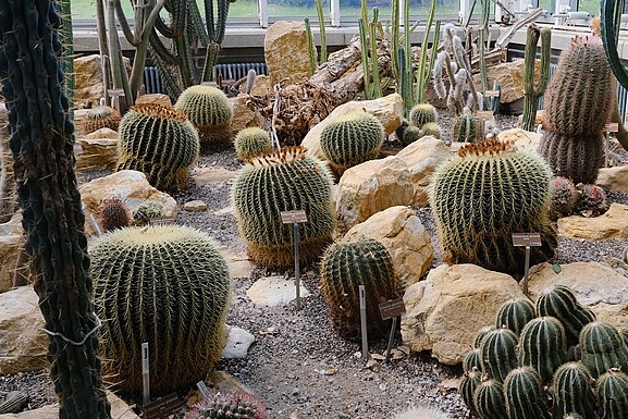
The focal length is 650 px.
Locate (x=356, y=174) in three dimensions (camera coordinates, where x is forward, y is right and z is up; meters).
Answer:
(4.84, 0.32, 0.26)

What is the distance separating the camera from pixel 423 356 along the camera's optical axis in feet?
10.4

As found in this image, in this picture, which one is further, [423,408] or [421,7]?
[421,7]

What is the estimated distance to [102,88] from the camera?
7.66m

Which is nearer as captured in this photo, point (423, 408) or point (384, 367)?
point (423, 408)

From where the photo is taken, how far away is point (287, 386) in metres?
3.04

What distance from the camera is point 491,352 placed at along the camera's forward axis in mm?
2447

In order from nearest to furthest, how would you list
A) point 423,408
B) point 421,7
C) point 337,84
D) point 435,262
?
point 423,408 < point 435,262 < point 337,84 < point 421,7

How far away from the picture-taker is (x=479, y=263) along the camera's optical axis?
3.56 meters

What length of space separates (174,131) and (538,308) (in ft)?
12.8

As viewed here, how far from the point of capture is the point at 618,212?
14.3 feet

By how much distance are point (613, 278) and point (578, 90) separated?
2077 millimetres

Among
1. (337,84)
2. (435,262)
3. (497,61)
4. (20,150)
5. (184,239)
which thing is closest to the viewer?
(20,150)

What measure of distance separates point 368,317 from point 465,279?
534 mm

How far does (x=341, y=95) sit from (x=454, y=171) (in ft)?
12.9

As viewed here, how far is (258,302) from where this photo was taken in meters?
3.86

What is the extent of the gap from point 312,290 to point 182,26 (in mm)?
5681

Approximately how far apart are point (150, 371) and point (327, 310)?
115cm

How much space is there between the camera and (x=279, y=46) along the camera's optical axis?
33.2 ft

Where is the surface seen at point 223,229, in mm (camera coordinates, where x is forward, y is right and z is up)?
(5077, -668, -150)

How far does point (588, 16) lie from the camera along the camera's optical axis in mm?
11091

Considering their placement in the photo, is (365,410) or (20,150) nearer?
(20,150)

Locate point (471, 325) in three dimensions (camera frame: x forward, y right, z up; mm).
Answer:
(3001, 746, -552)
